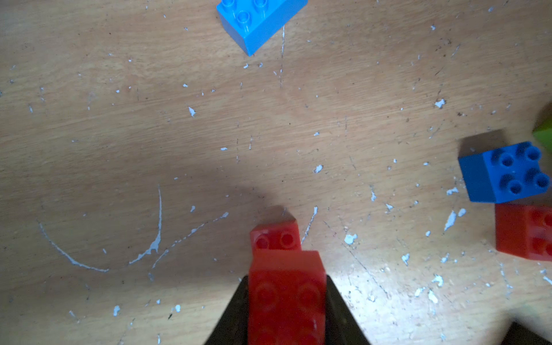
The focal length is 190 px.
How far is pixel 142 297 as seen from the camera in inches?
5.55

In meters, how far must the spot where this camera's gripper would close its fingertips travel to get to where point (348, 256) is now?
0.065

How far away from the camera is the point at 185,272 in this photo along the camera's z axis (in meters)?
0.141

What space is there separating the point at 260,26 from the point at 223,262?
160 millimetres

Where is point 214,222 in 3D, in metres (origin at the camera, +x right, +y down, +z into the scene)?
(-0.050, 0.034, 0.143)

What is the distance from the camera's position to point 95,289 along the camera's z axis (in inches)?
5.60

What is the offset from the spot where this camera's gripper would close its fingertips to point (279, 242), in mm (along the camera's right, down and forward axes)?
(-1, -10, 28)

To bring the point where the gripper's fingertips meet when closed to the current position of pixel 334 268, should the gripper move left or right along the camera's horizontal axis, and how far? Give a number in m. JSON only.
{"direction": "right", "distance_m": 0.037}

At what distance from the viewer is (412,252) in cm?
13.9

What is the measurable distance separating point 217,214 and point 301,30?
0.485 ft

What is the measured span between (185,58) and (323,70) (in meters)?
0.109

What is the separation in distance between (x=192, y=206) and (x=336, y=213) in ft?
0.352

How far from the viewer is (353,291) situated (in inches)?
5.42

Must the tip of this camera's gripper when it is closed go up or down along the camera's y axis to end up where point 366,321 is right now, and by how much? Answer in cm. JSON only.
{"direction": "down", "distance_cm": 4.7}

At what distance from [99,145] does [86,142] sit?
0.036 ft

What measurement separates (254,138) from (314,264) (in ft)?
0.312

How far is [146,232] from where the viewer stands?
0.473ft

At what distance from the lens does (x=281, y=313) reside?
78mm

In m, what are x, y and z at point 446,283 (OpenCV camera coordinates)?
(0.116, 0.072, 0.137)

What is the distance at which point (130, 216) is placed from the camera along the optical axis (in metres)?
0.145

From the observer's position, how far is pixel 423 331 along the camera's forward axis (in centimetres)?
13.5

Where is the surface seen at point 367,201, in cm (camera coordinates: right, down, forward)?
(6.3, 1.9, 14.2)
